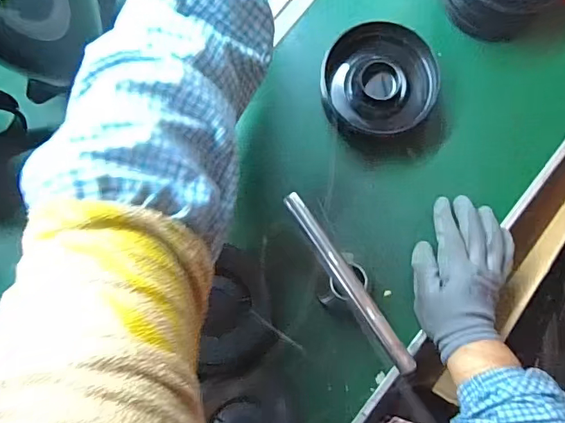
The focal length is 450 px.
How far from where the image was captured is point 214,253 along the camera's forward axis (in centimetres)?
32.1

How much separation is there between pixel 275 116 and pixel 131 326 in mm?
354

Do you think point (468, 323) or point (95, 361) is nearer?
point (95, 361)

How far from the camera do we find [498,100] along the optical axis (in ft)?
1.753

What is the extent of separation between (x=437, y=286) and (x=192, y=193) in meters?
0.288

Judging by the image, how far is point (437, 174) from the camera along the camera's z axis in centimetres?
50.7

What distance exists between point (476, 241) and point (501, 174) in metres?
0.100

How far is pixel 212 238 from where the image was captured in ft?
1.029

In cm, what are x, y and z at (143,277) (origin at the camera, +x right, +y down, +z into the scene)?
(-7.3, 3.5, 24.0)

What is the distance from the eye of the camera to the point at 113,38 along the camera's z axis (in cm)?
31.1

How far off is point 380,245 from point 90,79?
1.070 ft

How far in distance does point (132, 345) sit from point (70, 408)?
0.119 feet

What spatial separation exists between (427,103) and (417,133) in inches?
1.40

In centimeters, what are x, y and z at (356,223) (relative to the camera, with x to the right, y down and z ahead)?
(8.3, 1.4, 50.2)

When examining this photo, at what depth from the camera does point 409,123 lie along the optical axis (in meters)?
0.494

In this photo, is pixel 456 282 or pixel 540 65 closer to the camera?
pixel 456 282

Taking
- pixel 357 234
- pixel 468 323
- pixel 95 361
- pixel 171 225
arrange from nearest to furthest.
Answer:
1. pixel 95 361
2. pixel 171 225
3. pixel 468 323
4. pixel 357 234

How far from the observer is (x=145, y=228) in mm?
256

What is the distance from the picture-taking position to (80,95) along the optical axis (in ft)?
1.024

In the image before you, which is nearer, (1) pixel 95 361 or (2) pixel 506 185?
(1) pixel 95 361

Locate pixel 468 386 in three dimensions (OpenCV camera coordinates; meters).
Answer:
(0.173, 0.164, 0.406)

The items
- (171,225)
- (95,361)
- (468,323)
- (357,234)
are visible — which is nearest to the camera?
(95,361)

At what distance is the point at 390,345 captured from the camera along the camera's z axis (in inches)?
16.57
